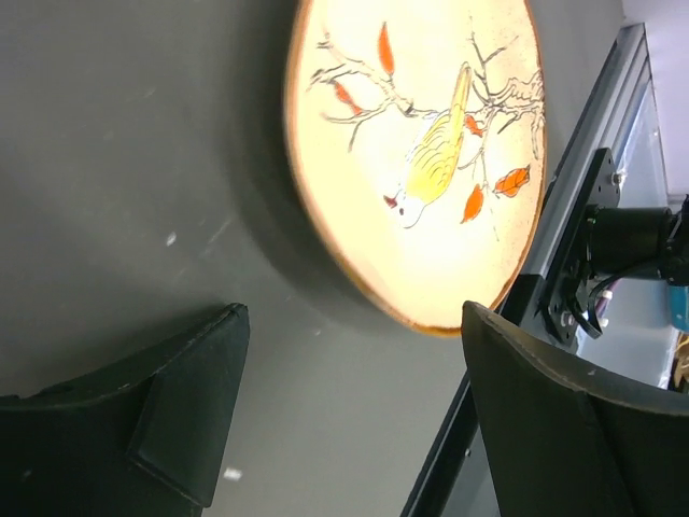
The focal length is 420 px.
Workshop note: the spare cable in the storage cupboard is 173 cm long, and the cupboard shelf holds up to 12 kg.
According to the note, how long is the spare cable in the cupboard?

173 cm

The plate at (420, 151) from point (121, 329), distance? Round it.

15cm

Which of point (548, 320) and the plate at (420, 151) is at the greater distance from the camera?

My answer is point (548, 320).

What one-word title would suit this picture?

Songbird

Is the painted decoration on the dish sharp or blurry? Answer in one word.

Sharp

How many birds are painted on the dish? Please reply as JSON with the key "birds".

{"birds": 1}

